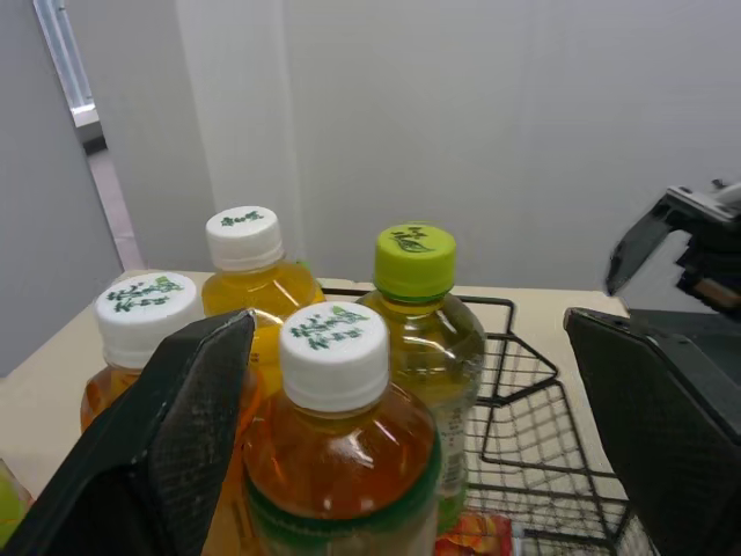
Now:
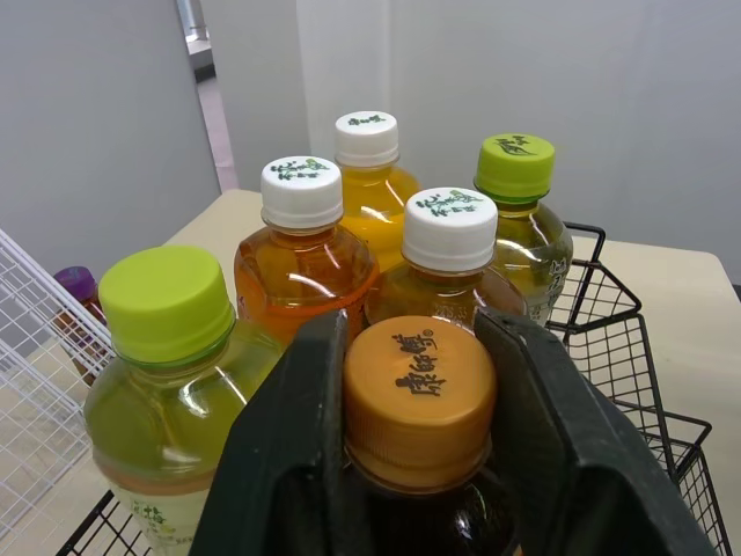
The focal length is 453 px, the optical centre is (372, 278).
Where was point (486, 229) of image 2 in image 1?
[375, 360]
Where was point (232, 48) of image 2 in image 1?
[122, 121]
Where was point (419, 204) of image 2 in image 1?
[295, 332]
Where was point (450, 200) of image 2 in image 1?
[332, 323]
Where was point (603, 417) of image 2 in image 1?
on the gripper
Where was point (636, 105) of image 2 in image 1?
[526, 158]
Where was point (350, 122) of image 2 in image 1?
[223, 222]
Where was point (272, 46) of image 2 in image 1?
[166, 119]
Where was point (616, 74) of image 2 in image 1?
[505, 131]
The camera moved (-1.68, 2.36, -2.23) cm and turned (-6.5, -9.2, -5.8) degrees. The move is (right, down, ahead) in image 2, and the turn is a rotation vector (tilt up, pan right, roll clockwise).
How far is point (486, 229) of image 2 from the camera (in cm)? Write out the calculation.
Match in image 1: (375, 360)
Lens distortion: small
Without the rotation = (375, 360) rotated by (6.5, 9.2, 5.8) degrees = (442, 312)
Shift in y = 312 - 229 = 83 px
Pixels from centre = 312 - 278 = 34 px
Depth = (focal length * move down - pixels from centre * move ahead) / shift = (453 * 2.36 - 34 * (-2.23)) / 83 = (1069.08 - (-75.82)) / 83 = 1144.9 / 83 = 13.8 cm
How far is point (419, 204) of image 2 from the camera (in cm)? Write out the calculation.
Match in image 1: (295, 332)
Lens distortion: small
Without the rotation = (295, 332) rotated by (6.5, 9.2, 5.8) degrees = (366, 276)
Shift in y = 276 - 204 = 72 px
Pixels from centre = 276 - 278 = -2 px
Depth = (focal length * move down - pixels from centre * move ahead) / shift = (453 * 2.36 - (-2) * (-2.23)) / 72 = (1069.08 - 4.46) / 72 = 1064.62 / 72 = 14.8 cm
